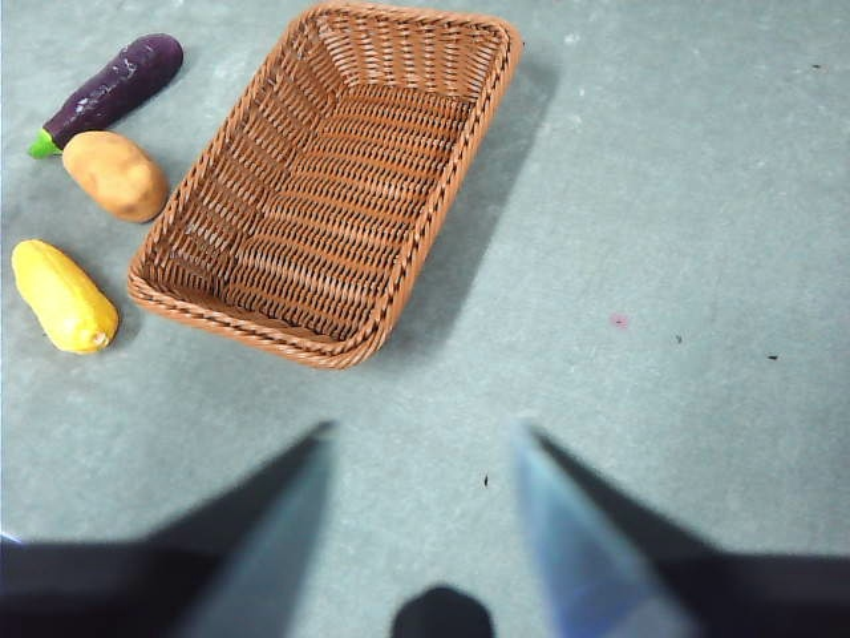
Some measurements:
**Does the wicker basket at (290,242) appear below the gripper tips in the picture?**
no

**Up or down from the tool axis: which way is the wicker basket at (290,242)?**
down

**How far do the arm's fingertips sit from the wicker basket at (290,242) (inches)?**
13.4

